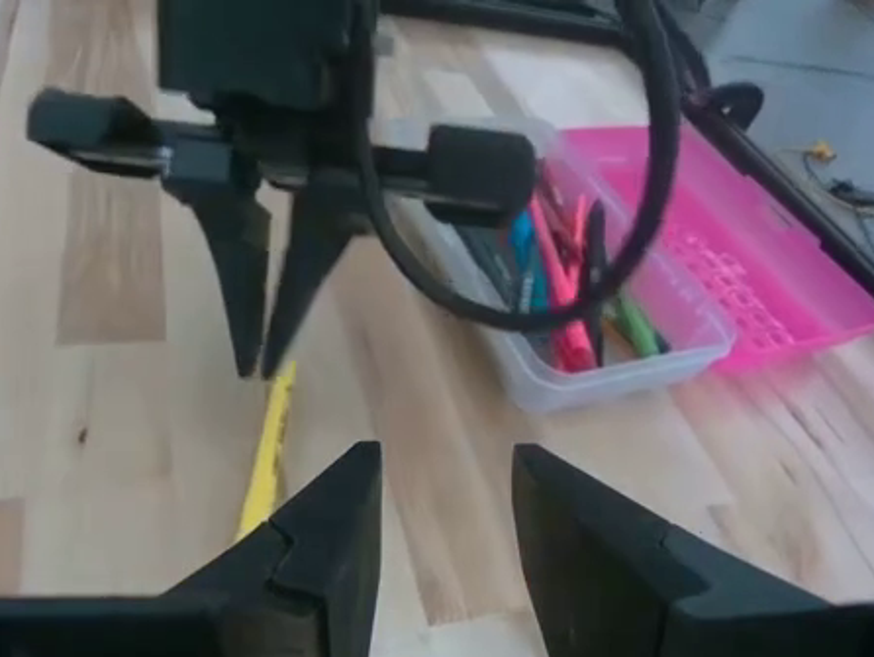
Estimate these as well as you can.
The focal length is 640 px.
How much more must the gripper move forward for its fingers to be level with the pen at x=265, y=442? [metres] Roughly is fine.
0.14

is the gripper right of the pen at x=265, y=442
Answer yes or no.
yes

